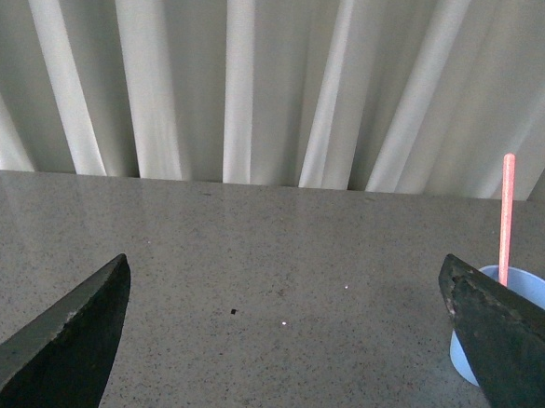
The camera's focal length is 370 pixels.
Query: How far past the fingertips, in the pointing direction, is the blue cup at column 529, row 286 in centimeters? Reply in plain English.
Result: The blue cup at column 529, row 286 is 17.2 cm ahead.
Query: Vertical misalignment, gripper frame, to the blue cup at column 529, row 286: how much and which way in centimeters? Reply in plain English.
Result: Nudge it 17.7 cm down.
Query: Test item: indicate whether the blue cup at column 529, row 286 is located left or right of the gripper. Reply in plain English.
Result: It's right for the blue cup at column 529, row 286.
